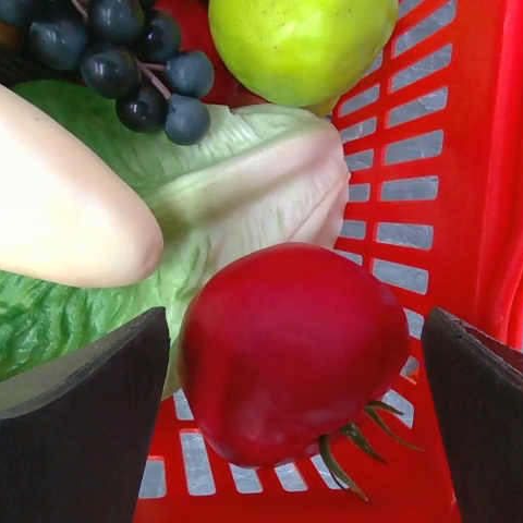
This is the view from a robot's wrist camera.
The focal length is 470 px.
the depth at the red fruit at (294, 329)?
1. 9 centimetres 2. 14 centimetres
2
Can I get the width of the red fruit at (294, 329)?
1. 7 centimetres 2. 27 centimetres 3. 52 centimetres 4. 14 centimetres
1
